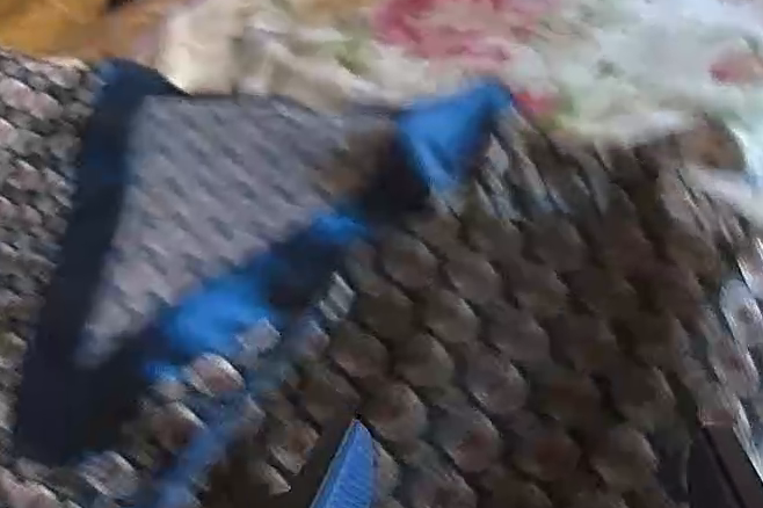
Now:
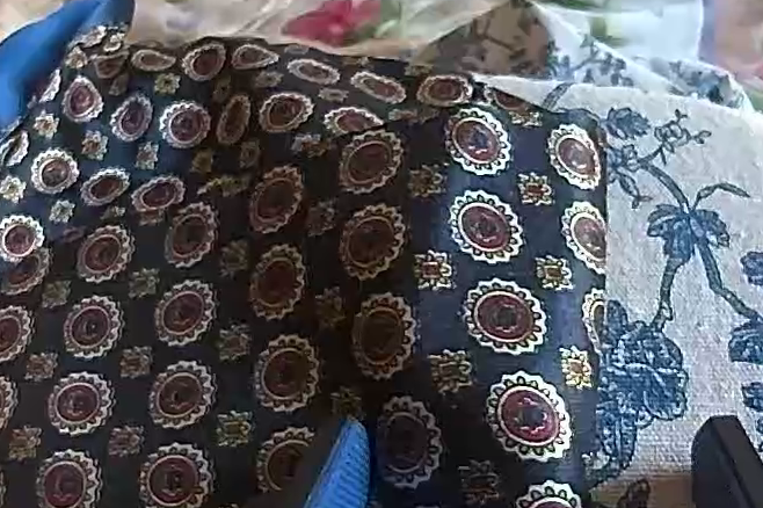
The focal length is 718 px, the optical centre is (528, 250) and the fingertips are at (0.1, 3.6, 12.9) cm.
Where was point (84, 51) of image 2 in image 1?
[510, 130]
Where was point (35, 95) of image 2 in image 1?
[473, 159]
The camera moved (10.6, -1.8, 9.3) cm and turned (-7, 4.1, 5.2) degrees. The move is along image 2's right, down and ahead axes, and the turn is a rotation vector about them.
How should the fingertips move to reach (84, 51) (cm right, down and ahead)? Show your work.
Match in image 1: (510, 130)
Lens distortion: too large to triangulate
Estimated depth ≈ 18.1 cm
Right of the camera ≈ -13.5 cm
Down from the camera ≈ -6.0 cm
Offset = (right, down, depth) − fingertips = (-13.5, -6.0, 18.1) − (0.1, 3.6, 12.9) = (-13.6, -9.6, 5.2) cm
Between the fingers? no
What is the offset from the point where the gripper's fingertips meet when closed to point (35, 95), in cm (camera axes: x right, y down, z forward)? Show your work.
Match in image 1: (473, 159)
Lens distortion: too large to triangulate
Estimated depth ≈ 17.5 cm
Right of the camera ≈ -14.9 cm
Down from the camera ≈ -4.7 cm
Offset = (right, down, depth) − fingertips = (-14.9, -4.7, 17.5) − (0.1, 3.6, 12.9) = (-15.0, -8.3, 4.6) cm
Between the fingers? no
